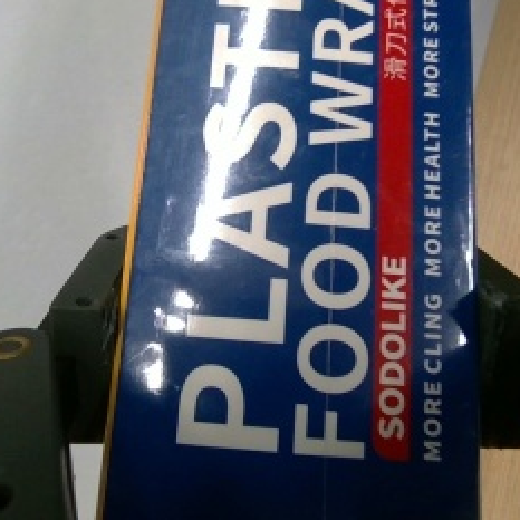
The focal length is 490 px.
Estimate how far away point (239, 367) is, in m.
0.067
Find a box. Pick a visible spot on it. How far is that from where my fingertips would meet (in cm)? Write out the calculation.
Where the fingertips would meet: pixel (271, 261), depth ≈ 11.2 cm
Box: pixel (295, 391), depth ≈ 6.6 cm
Forward = object depth − fingertip depth = 6.6 − 11.2 = -4.6 cm
Right of the fingertips ≈ -0.1 cm
Down from the fingertips ≈ 1.7 cm
Straight-line distance = √(forward² + right² + down²) = √((-4.6)² + (-0.1)² + 1.7²) = 4.9 cm
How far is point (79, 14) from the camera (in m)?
0.174
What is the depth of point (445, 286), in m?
0.067
